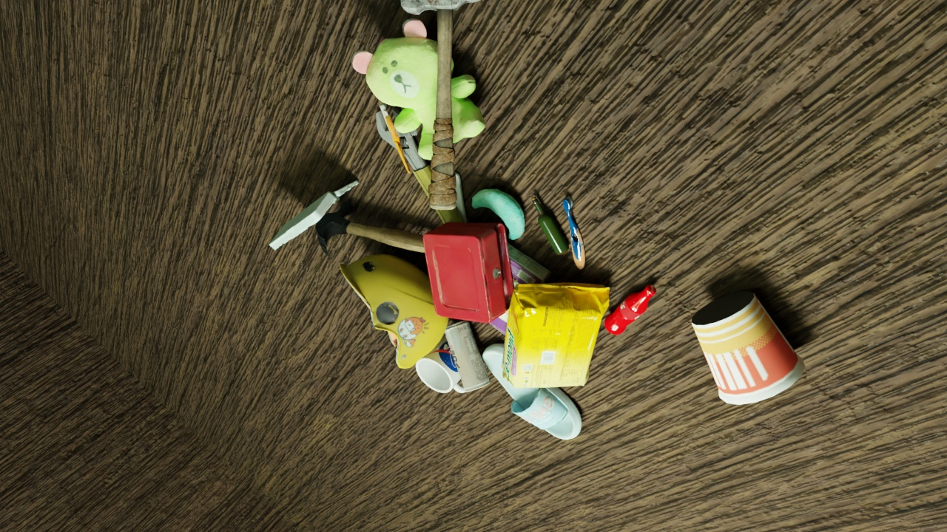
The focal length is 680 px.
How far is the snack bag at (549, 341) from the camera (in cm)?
115.8
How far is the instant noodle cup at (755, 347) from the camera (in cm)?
97.1
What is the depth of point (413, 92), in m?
0.977
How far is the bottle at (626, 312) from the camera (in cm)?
109.3
